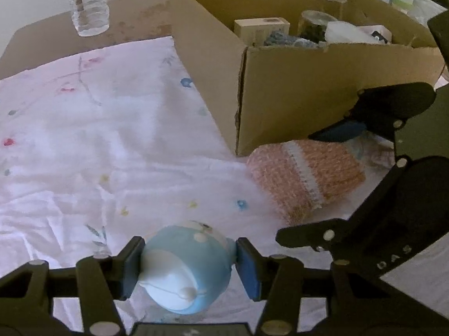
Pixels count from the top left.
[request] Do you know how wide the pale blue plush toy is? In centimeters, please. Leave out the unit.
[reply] 4.1
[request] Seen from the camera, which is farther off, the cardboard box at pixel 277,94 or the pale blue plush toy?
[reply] cardboard box
